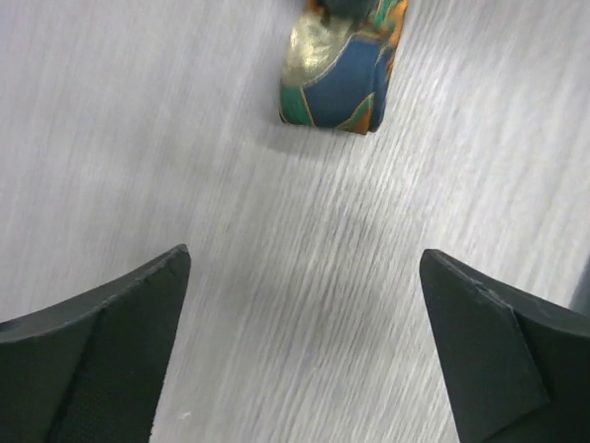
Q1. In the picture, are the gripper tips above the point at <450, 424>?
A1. yes

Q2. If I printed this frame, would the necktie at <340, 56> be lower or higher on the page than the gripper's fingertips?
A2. higher

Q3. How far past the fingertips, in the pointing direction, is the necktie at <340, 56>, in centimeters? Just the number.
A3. 6.5

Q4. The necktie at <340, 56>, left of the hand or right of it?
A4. right

